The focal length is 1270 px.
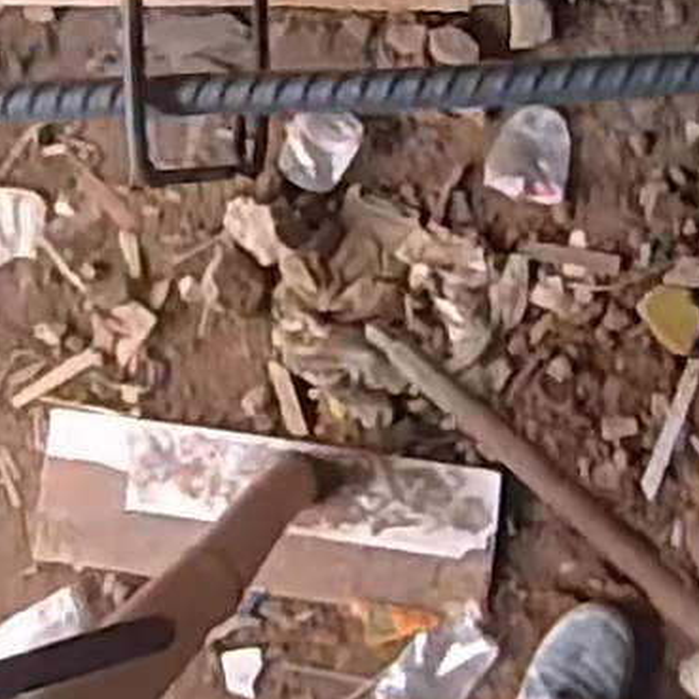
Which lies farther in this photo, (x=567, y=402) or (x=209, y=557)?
(x=567, y=402)

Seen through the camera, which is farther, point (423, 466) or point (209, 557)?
point (423, 466)

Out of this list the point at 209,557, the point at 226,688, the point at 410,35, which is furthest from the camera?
the point at 226,688

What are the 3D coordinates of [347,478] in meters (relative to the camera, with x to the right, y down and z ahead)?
(-0.002, 0.149, 1.486)

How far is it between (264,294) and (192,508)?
0.879 ft

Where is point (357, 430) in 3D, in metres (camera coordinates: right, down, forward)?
(0.009, 0.094, 1.481)

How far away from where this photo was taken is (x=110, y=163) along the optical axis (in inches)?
59.19

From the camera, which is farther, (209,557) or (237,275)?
(237,275)

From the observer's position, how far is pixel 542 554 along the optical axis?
4.877 feet

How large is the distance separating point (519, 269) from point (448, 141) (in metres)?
0.169

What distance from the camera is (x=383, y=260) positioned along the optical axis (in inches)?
56.87

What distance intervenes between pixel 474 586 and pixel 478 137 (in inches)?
20.32

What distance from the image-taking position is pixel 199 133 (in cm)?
145.9

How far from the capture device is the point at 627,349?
56.40 inches

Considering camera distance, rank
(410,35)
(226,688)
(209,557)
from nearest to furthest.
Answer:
(209,557), (410,35), (226,688)

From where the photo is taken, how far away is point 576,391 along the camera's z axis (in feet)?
4.741

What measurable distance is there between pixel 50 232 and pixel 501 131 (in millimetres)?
541

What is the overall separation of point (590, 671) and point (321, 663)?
1.056ft

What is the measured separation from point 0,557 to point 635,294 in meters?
0.831

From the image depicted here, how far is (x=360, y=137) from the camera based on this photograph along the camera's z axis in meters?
1.447

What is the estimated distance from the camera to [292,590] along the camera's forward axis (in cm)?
150.4

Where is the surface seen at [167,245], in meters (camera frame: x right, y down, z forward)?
(-0.212, -0.123, 1.503)

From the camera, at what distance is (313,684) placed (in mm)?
1549
